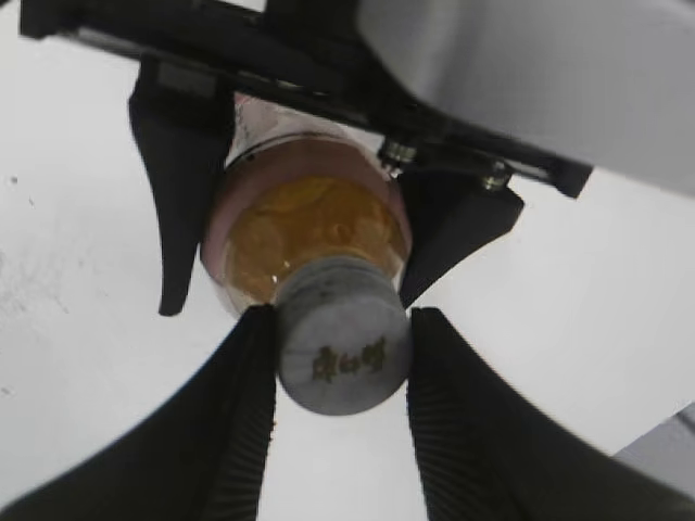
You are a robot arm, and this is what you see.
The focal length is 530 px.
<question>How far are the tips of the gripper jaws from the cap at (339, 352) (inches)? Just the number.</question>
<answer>1.0</answer>
